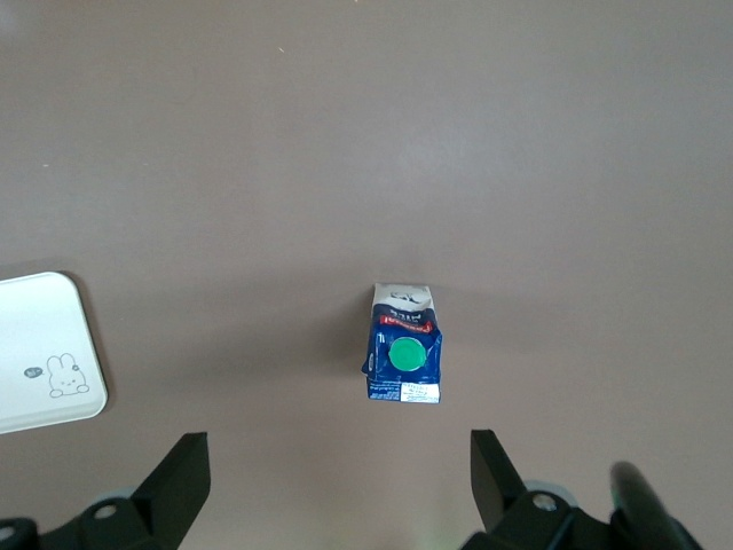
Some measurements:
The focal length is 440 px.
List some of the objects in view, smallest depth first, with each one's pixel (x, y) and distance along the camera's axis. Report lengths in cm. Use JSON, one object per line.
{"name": "blue milk carton", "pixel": [402, 362], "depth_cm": 42.9}
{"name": "white plastic tray", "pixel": [50, 372], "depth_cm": 64.0}

